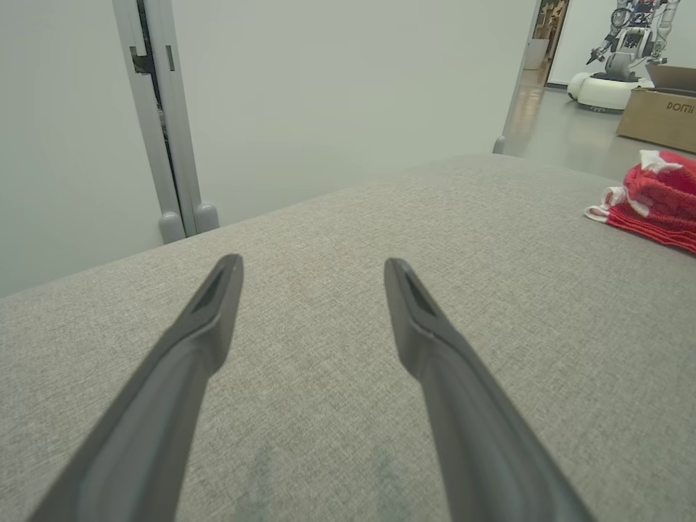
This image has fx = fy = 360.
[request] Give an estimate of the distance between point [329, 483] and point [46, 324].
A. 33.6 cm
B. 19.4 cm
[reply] B
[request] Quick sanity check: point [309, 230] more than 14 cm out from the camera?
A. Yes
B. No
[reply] A
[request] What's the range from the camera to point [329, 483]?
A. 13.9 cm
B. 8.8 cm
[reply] A
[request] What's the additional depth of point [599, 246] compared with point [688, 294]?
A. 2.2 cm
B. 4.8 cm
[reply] B
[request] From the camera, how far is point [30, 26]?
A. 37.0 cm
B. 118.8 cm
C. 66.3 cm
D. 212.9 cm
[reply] A
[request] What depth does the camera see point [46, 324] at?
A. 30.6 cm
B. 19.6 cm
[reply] B
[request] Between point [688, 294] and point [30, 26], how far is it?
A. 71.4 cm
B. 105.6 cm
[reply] A
